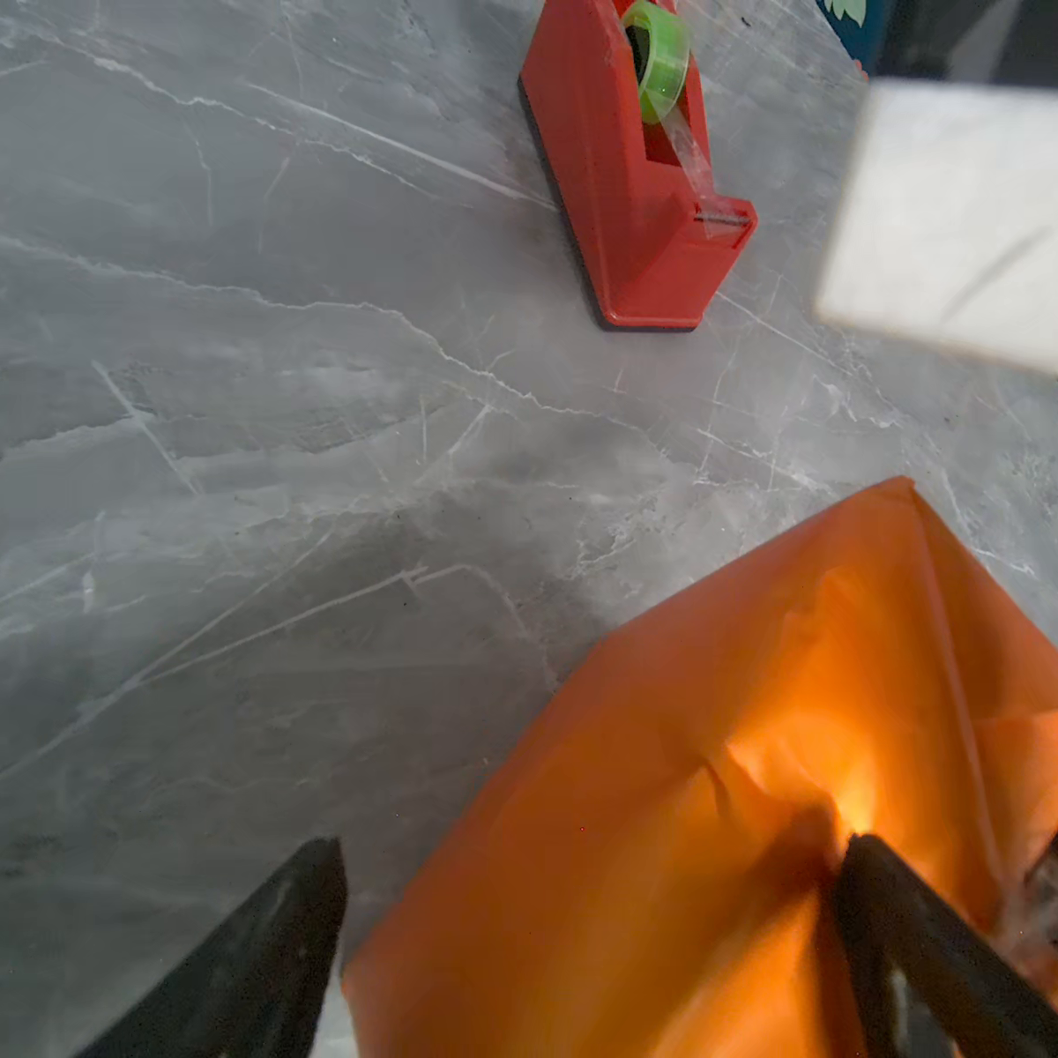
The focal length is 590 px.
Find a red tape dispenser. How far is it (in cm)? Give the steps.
Pixel: (608, 78)
Opposite edges: (554, 188), (707, 133)
Size in the image = √((707 − 554)² + (188 − 133)²) = 163 px
Physical size ≈ 7.3 cm
Distance = focal length × physical size / size in the image = 590 × 7.3 / 163 = 26.4 cm
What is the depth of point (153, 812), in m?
0.15
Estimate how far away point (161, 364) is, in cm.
19.1
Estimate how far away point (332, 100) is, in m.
0.26
